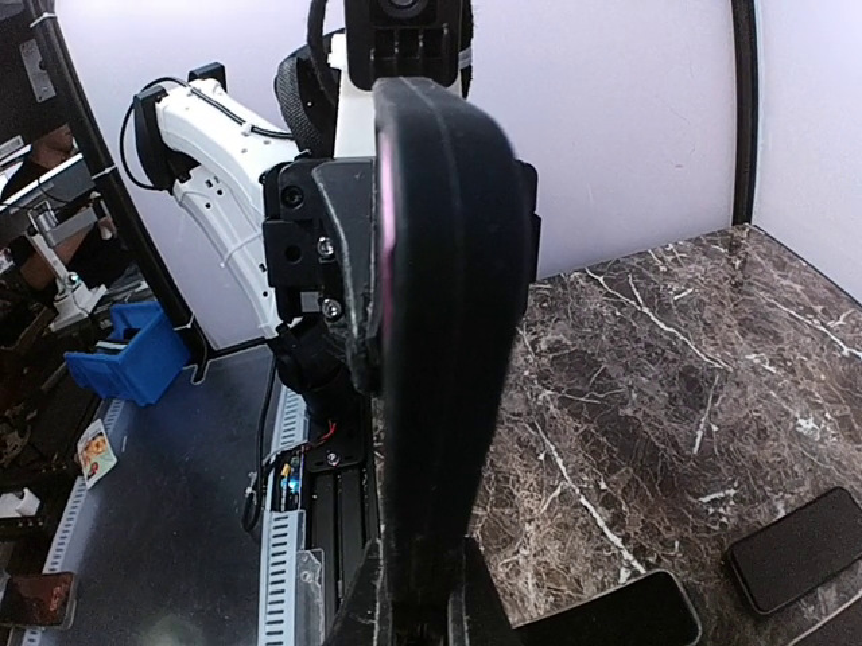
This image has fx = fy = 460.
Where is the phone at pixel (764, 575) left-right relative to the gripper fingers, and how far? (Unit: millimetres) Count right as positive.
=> +281
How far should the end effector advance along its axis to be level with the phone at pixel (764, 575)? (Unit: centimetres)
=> 8.9
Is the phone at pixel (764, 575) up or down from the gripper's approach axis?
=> down
